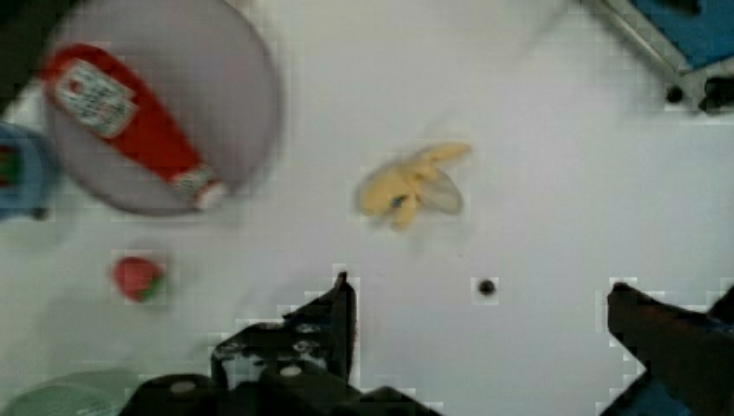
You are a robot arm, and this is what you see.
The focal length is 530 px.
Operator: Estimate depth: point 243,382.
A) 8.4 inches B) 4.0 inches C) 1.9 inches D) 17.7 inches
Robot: B)
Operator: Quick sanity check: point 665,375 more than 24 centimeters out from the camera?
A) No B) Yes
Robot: A)
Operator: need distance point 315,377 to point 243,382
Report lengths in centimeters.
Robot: 1.5 centimeters
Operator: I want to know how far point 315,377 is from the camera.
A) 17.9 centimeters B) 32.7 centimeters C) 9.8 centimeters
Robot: C)
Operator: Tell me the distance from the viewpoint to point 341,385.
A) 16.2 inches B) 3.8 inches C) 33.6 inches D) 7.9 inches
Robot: B)
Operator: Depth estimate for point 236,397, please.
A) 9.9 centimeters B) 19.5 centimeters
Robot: A)
